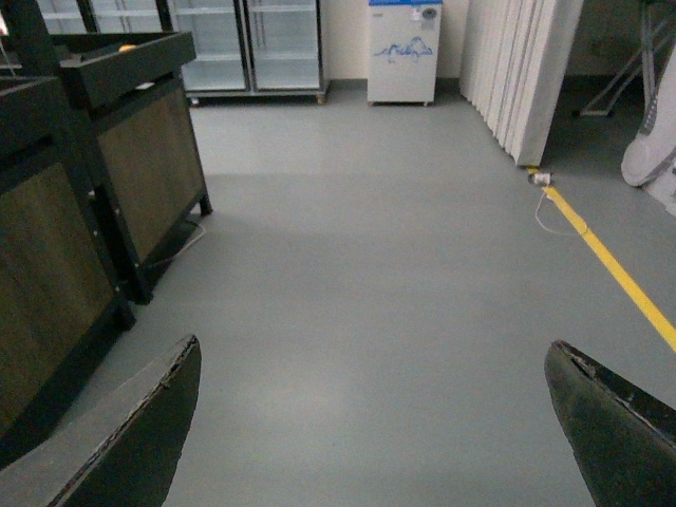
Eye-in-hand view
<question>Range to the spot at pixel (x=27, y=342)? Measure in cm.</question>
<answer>91.0cm</answer>
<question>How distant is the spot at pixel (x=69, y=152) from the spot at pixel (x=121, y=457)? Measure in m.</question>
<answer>1.208m</answer>
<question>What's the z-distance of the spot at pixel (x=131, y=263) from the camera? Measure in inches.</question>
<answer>50.2in</answer>
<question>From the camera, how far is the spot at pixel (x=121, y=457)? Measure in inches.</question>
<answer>2.7in</answer>
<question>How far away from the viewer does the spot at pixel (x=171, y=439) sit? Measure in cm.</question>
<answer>8.5cm</answer>
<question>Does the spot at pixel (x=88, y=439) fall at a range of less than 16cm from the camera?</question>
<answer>yes</answer>
